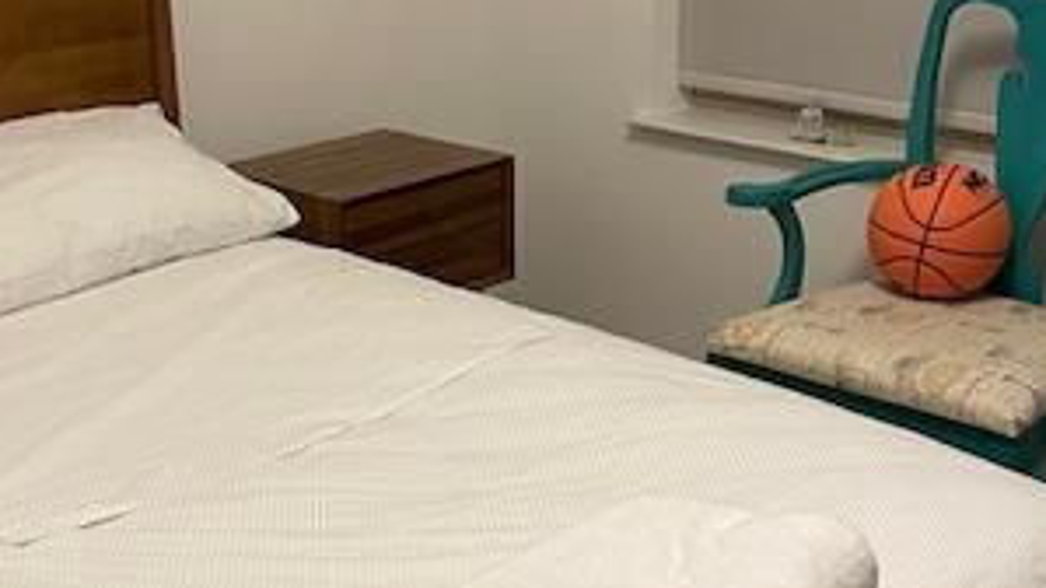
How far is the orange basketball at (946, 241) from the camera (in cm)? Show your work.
Opposite edges: (864, 232), (1011, 232)
Real size ≈ 24.8 cm
Size in the image = 1011 − 864 = 147 px
Focal length ≈ 1700 px
Distance = focal length × real size ÷ size in the image = 1700 × 24.8 ÷ 147 = 286.8 cm
